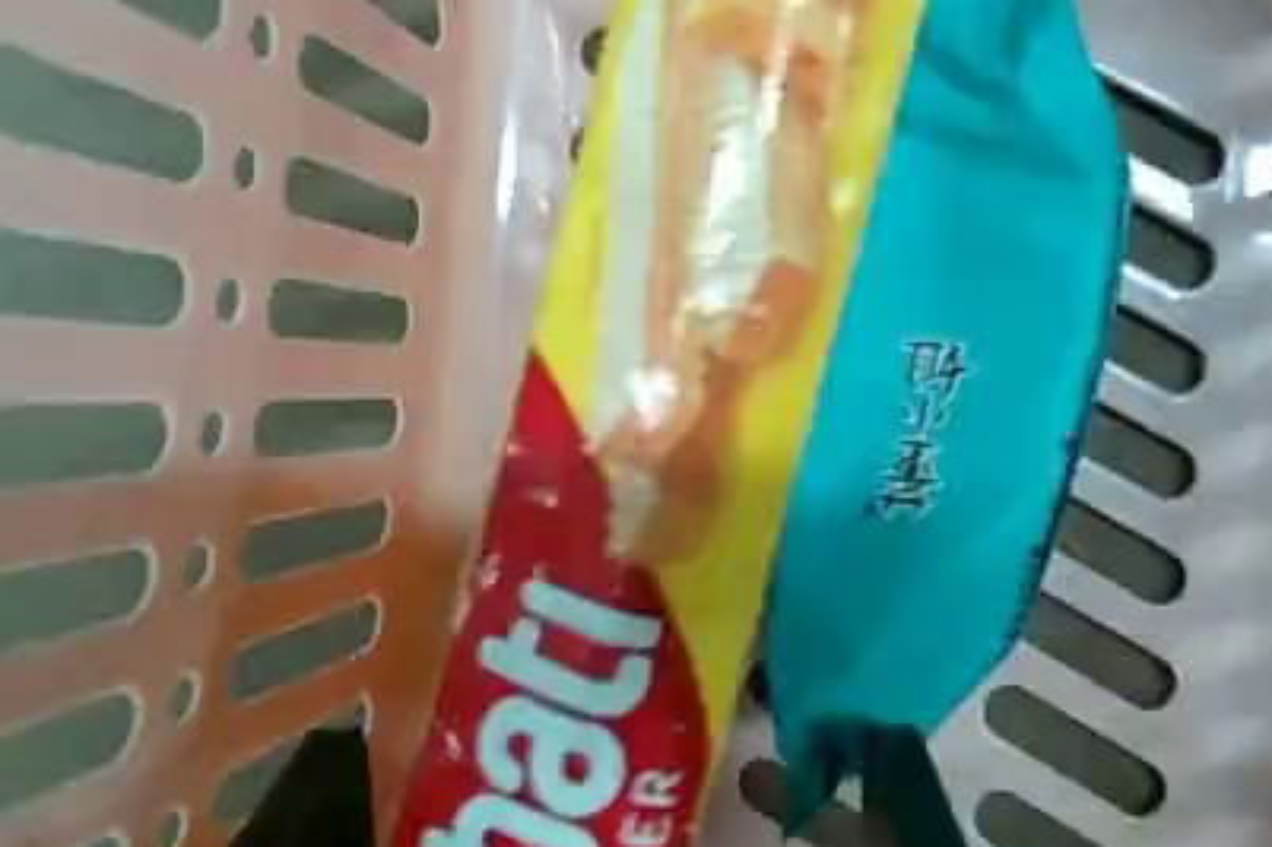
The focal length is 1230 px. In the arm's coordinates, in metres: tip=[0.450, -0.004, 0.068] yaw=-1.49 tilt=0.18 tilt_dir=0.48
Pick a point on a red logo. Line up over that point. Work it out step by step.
Red logo: at (591, 680)
Spot straight below the gripper: (622, 765)
Gap right in the image ~ 0.003 m
Gap up in the image ~ 0.020 m
Image right, in the arm's axes = (cos(yaw), sin(yaw)) = (cos(-1.49), sin(-1.49)) = (0.081, -0.997)
Image up, in the arm's axes = (-sin(yaw), cos(yaw)) = (0.997, 0.081)
Move = gap right * image right + gap up * image up = 0.003 * (0.081, -0.997) + 0.020 * (0.997, 0.081) = (0.020, -0.001) m
Target = tip + move = (0.450, -0.004) + (0.020, -0.001) = (0.470, -0.005) m
Distance to move = sqrt(0.020**2 + (-0.001)**2) = 0.02002 m
Lined up to begin with (within 0.02 m)? 0.02002 >= 0.02, so no
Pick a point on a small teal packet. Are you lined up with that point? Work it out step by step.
Small teal packet: at (956, 334)
Spot straight below the gripper: (622, 765)
Gap right in the image ~ 0.045 m
Gap up in the image ~ 0.055 m
Image right, in the arm's axes = (cos(yaw), sin(yaw)) = (cos(-1.49), sin(-1.49)) = (0.081, -0.997)
Image up, in the arm's axes = (-sin(yaw), cos(yaw)) = (0.997, 0.081)
Move = gap right * image right + gap up * image up = 0.045 * (0.081, -0.997) + 0.055 * (0.997, 0.081) = (0.058, -0.040) m
Target = tip + move = (0.450, -0.004) + (0.058, -0.040) = (0.508, -0.044) m
Distance to move = sqrt(0.058**2 + (-0.040)**2) = 0.070 m
Lined up (within 0.02 m)? 0.070 >= 0.02, so no
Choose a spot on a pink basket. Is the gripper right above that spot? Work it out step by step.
Pink basket: at (87, 204)
Spot straight below the gripper: (622, 765)
Gap right in the image ~ -0.048 m
Gap up in the image ~ 0.066 m
Image right, in the arm's axes = (cos(yaw), sin(yaw)) = (cos(-1.49), sin(-1.49)) = (0.081, -0.997)
Image up, in the arm's axes = (-sin(yaw), cos(yaw)) = (0.997, 0.081)
Move = gap right * image right + gap up * image up = -0.048 * (0.081, -0.997) + 0.066 * (0.997, 0.081) = (0.062, 0.053) m
Target = tip + move = (0.450, -0.004) + (0.062, 0.053) = (0.512, 0.049) m
Distance to move = sqrt(0.062**2 + 0.053**2) = 0.082 m
Lined up (within 0.02 m)? 0.082 >= 0.02, so no
